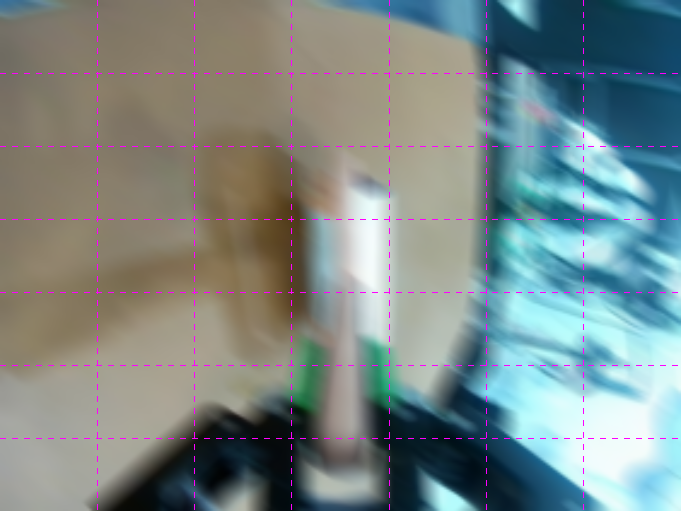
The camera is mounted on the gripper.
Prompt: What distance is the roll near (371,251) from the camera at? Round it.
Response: Approximately 7 inches.

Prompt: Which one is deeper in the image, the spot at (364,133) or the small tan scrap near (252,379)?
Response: The spot at (364,133).

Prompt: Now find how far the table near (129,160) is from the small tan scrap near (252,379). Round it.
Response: Approximately 6 inches.

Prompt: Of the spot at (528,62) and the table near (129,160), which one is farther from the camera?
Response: The spot at (528,62).

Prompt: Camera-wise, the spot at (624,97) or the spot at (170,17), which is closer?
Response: The spot at (170,17).

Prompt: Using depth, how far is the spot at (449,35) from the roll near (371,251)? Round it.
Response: Approximately 16 inches.

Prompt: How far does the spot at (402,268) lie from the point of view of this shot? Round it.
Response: Approximately 16 inches.

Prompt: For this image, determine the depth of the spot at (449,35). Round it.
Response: Approximately 17 inches.

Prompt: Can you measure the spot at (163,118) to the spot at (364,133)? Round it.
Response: Approximately 7 inches.

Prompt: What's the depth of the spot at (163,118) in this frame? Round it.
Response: Approximately 6 inches.

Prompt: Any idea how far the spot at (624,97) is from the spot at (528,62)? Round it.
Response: Approximately 44 inches.

